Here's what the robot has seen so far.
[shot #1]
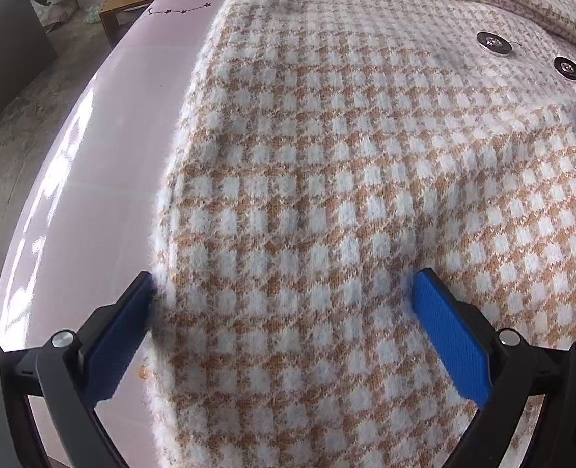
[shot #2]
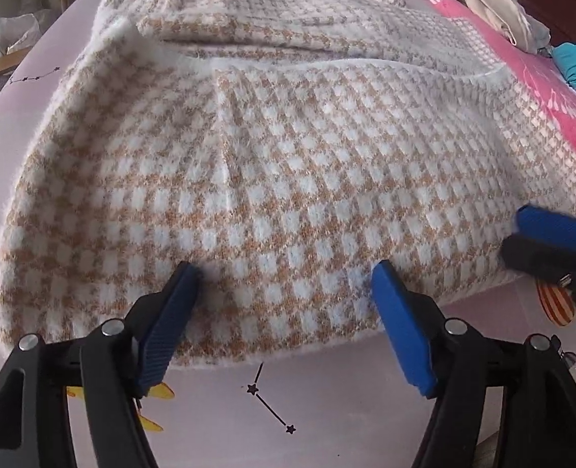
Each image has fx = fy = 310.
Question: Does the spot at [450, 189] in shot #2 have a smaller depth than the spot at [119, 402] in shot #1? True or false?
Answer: false

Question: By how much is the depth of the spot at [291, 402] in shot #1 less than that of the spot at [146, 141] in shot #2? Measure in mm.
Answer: 37

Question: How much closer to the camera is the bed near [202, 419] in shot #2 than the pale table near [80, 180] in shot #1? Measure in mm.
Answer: 26

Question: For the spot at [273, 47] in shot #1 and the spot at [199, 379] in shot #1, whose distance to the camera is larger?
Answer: spot at [273, 47] in shot #1

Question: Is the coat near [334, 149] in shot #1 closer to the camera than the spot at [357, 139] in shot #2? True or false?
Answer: true

